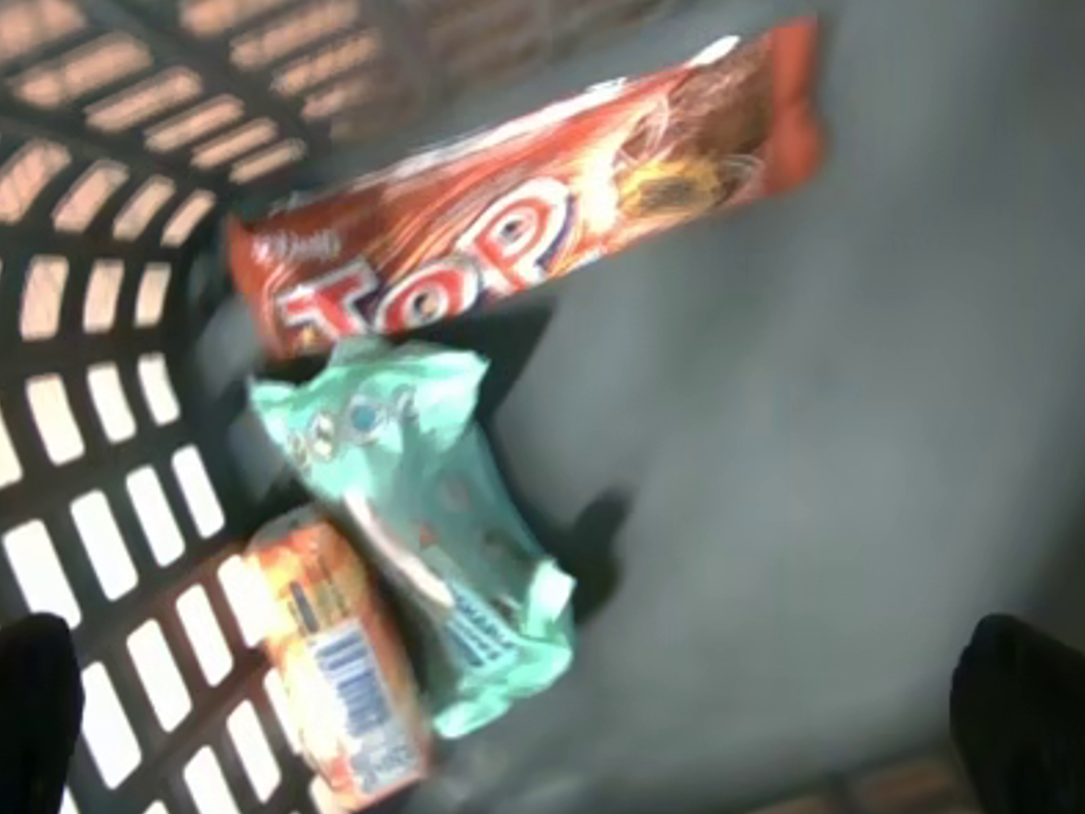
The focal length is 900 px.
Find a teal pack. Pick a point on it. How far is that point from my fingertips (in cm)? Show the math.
Where the fingertips would meet: at (505, 666), depth ~ 9.5 cm
Teal pack: at (376, 434), depth ~ 24.2 cm
Forward = object depth - fingertip depth = 24.2 - 9.5 = 14.7 cm
Right of the fingertips ~ -3.6 cm
Down from the fingertips ~ -1.1 cm
Distance = sqrt(forward**2 + right**2 + down**2) = sqrt(14.7**2 + (-3.6)**2 + (-1.1)**2) = 15.2 cm
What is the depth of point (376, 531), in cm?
24.4
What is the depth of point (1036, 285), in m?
0.26
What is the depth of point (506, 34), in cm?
21.9
